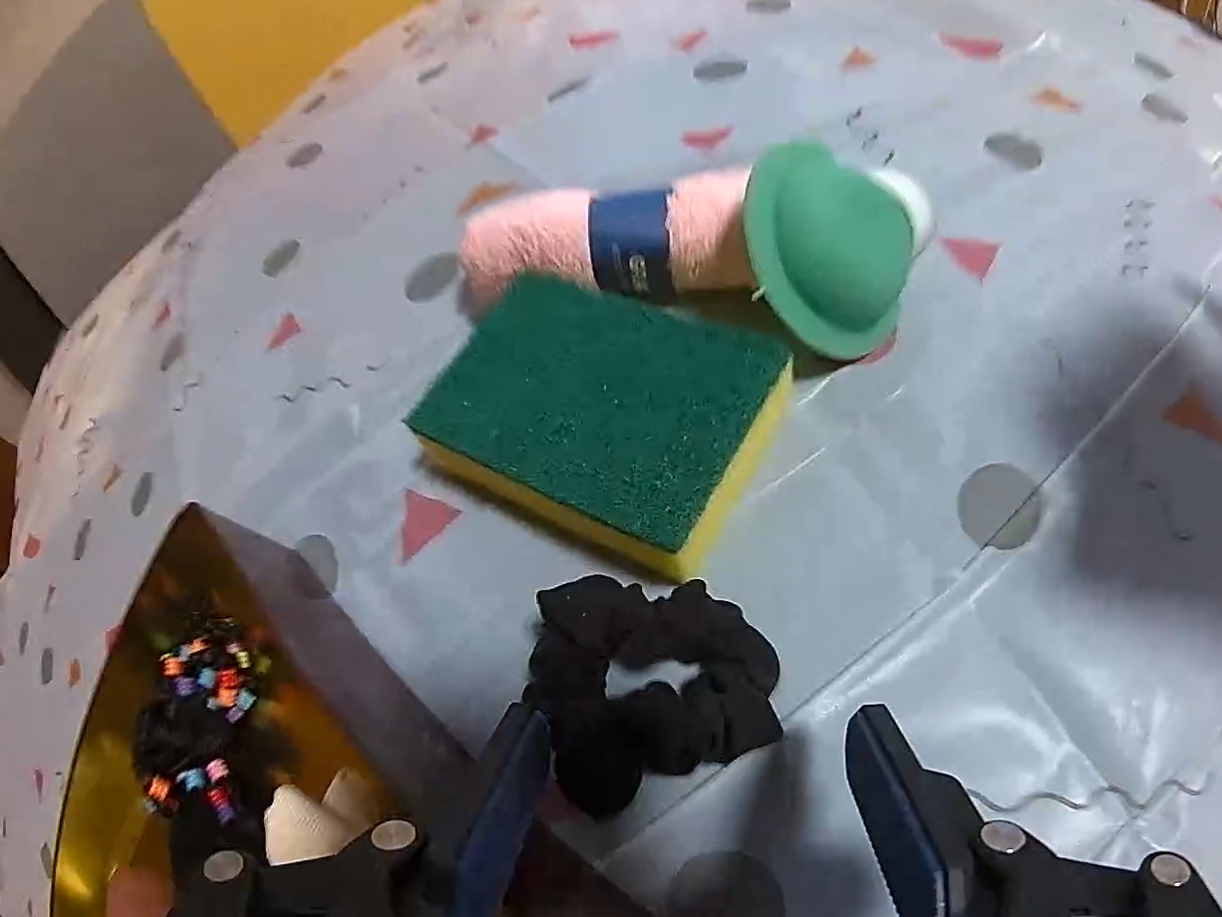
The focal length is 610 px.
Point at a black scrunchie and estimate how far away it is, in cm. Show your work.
Pixel: (655, 703)
Opposite edges: (604, 575), (690, 773)
Span in the image = sqrt((690 - 604)**2 + (773 - 575)**2) = 216 px
Actual span ~ 5.4 cm
Distance from the camera = focal length * actual span / span in the image = 610 * 5.4 / 216 = 15.2 cm
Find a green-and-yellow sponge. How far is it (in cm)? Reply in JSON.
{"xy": [601, 412], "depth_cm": 16.3}
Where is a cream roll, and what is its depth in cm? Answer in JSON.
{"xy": [310, 816], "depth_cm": 12.7}
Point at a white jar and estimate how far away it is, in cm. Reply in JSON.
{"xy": [913, 200], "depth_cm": 17.1}
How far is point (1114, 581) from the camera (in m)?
0.150
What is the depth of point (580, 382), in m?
0.168
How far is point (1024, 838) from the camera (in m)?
0.072
